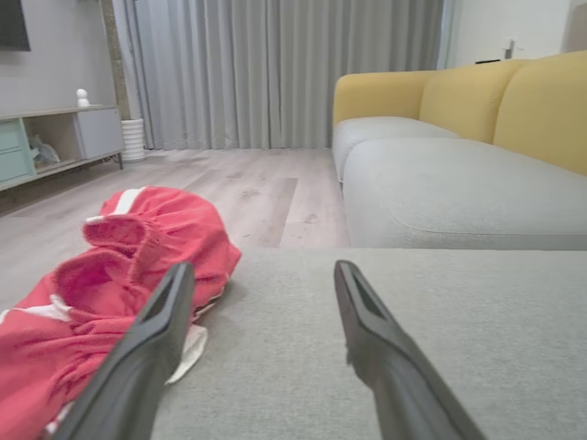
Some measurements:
Identify the one closer to the camera: the spot at pixel 290,74 or the spot at pixel 0,135. spot at pixel 0,135
Identify the one closer to the camera: the spot at pixel 449,369 or the spot at pixel 321,430. spot at pixel 321,430
Identify the one closer to the camera: the spot at pixel 33,349 or the spot at pixel 58,16. spot at pixel 33,349
Give me the direct distance from the spot at pixel 449,369 to the spot at pixel 58,16. Give it in m. 3.39
How far do you reckon the spot at pixel 525,82 is from the spot at pixel 290,74 in m? 2.51
Guess how far the spot at pixel 525,82 is from the lens. Give it in m. 1.39
